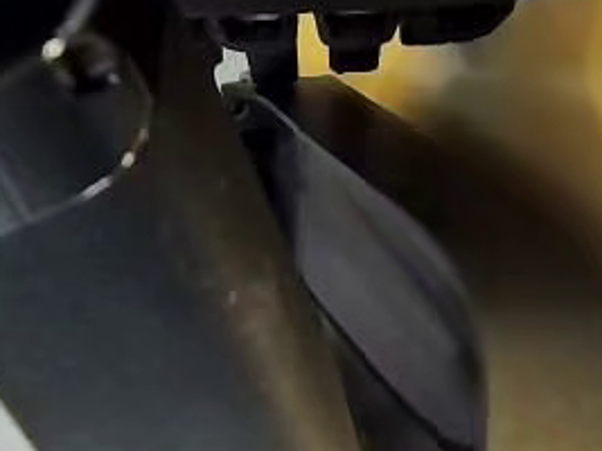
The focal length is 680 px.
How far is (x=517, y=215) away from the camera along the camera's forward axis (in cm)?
11.0

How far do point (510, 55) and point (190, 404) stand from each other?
0.106 metres

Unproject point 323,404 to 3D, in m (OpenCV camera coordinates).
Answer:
(0.002, 0.019, 0.069)

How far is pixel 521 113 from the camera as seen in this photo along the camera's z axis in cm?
13.8

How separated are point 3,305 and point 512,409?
0.071m

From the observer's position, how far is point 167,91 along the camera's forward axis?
0.054 metres

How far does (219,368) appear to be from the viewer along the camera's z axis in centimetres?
6.0

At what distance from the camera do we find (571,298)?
0.339ft

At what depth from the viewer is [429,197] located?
0.112 metres

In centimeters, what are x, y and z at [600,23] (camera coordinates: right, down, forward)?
(5.1, -3.5, 11.9)

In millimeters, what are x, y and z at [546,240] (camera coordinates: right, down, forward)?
(39, 2, 109)

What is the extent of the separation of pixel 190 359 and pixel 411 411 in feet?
0.322

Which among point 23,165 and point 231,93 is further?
point 231,93

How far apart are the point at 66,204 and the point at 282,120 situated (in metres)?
0.094

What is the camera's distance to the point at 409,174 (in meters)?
0.119

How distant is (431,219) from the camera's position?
108 mm

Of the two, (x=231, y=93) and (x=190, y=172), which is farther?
(x=231, y=93)

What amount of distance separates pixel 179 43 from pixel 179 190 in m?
0.012

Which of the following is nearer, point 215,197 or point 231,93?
point 215,197

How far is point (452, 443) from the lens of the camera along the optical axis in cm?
13.8
